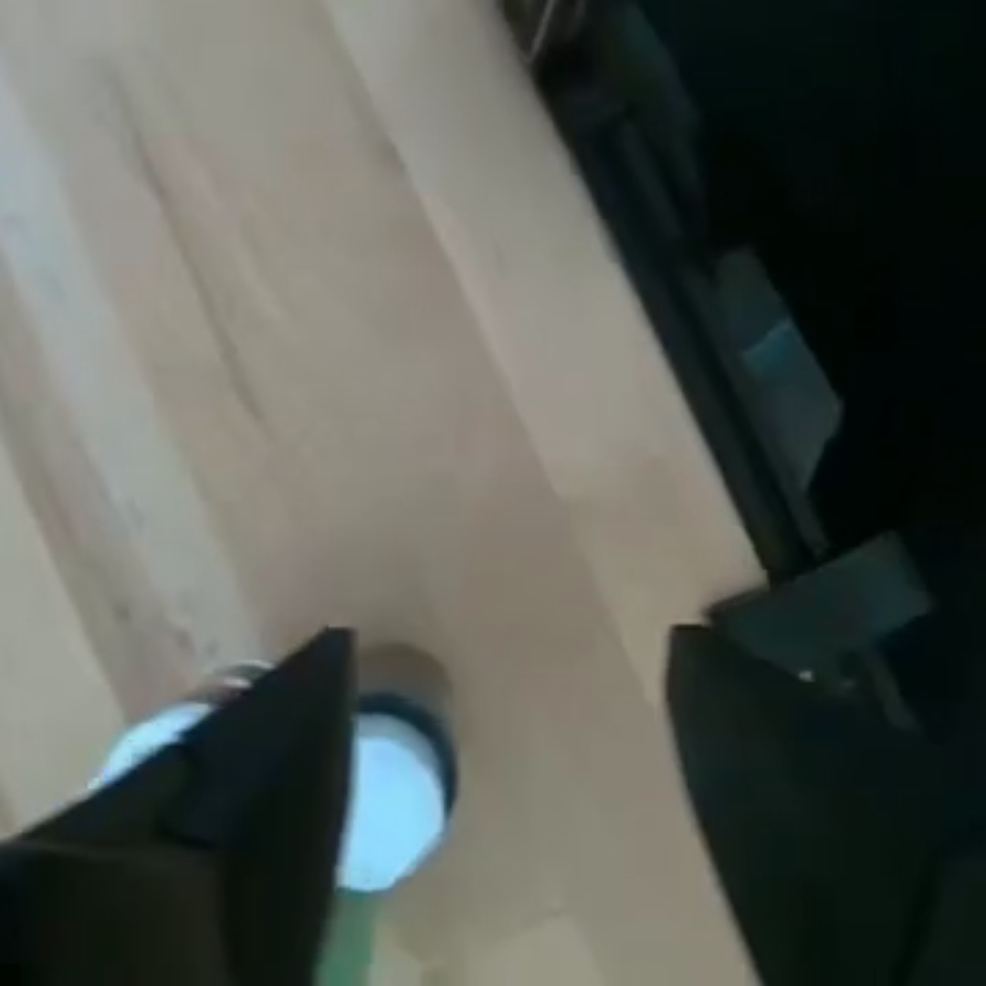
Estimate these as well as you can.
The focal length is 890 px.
lateral move to align with the white cap at pixel <373, 795>: 1.9 centimetres to the left
EE-frame vertical error the white cap at pixel <373, 795>: 4.6 centimetres down
